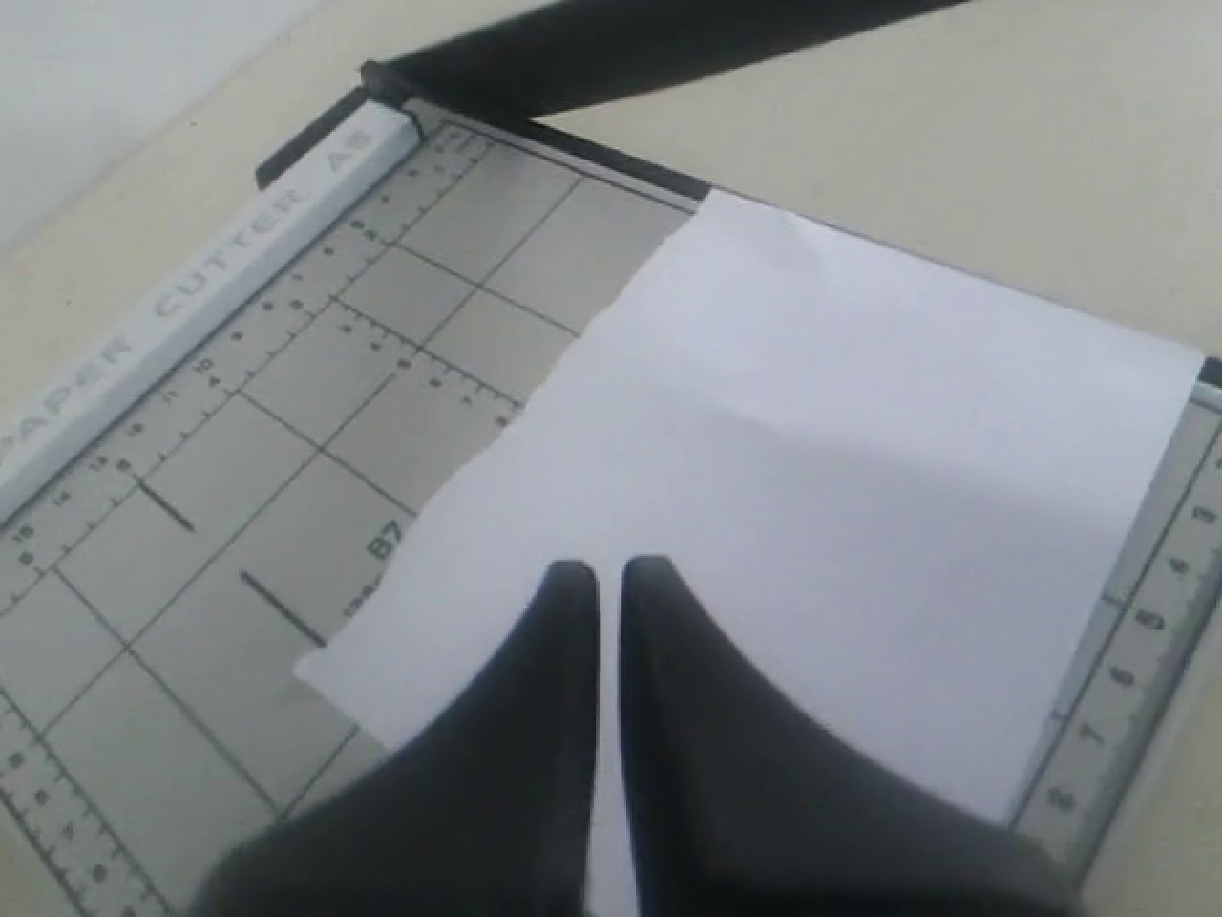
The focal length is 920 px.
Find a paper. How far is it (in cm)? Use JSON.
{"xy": [888, 457], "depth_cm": 16.2}
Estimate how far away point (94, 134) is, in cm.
33.8
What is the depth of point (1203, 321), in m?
0.21
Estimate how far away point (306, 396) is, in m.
0.20
